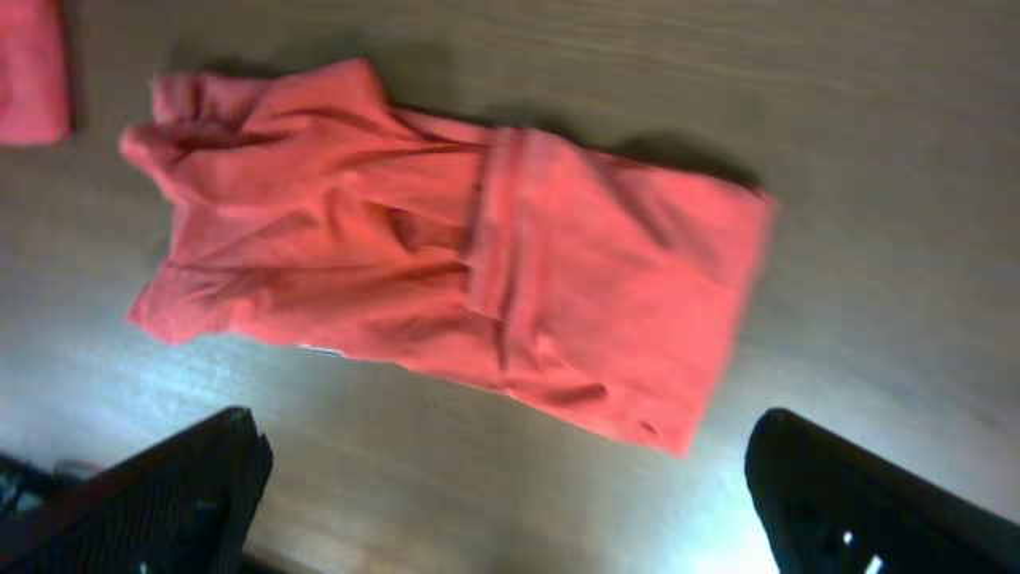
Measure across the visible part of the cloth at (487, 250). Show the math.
Actual size: about 43.2 cm
Edges: (150, 176), (741, 306)
Size in the image = sqrt((741 - 150)^2 + (306 - 176)^2) = 605 px
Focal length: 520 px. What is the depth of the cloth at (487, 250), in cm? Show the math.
Distance from the camera = focal length * actual size / size in the image = 520 * 43.2 / 605 = 37.1 cm
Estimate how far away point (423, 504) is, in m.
0.431
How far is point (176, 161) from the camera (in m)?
0.386
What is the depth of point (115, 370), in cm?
49.8
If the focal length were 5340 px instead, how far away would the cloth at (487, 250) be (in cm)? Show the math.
Distance from the camera = focal length * actual size / size in the image = 5340 * 43.2 / 605 = 381.3 cm
